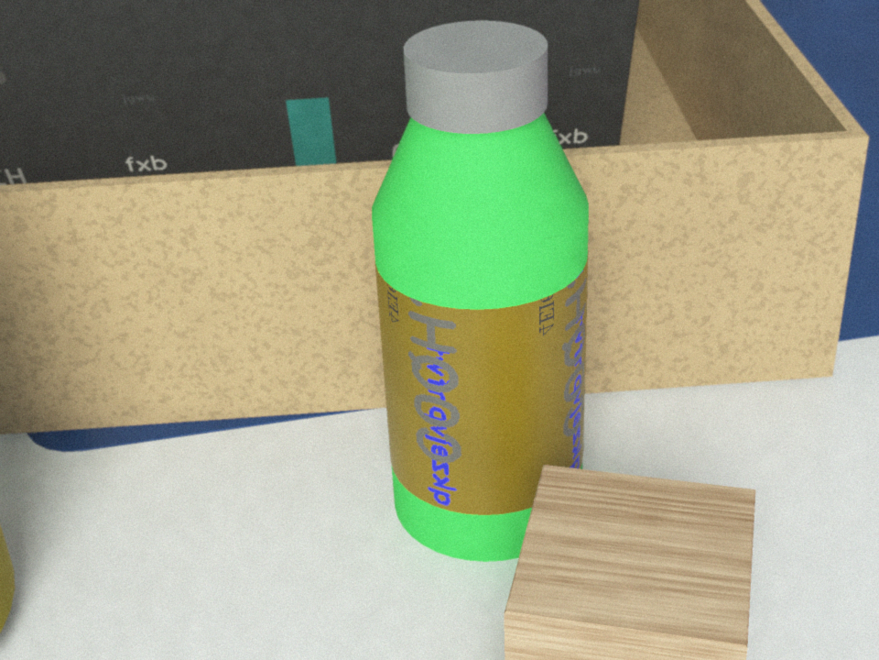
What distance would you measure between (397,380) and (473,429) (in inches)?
0.84

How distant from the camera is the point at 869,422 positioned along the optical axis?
0.356 meters

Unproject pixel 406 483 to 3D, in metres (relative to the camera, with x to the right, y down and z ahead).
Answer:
(-0.008, 0.037, 0.317)

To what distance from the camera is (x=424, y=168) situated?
0.272 meters

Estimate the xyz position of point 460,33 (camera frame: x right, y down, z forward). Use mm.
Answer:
(4, -63, 277)

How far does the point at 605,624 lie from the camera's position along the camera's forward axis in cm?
23.8

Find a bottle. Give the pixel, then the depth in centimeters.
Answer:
(480, 291), 27.5 centimeters

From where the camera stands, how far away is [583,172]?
0.333 meters

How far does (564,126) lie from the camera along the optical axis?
440mm

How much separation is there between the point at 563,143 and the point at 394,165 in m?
0.176

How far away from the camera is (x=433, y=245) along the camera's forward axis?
272 mm

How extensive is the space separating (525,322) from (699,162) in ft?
0.271

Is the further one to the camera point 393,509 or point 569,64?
point 569,64

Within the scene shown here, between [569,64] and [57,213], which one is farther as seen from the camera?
[569,64]

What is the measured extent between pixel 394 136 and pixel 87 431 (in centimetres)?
14.5

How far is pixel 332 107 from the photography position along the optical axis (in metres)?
0.426

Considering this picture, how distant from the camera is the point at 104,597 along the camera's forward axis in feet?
1.023

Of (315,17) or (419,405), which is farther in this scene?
(315,17)
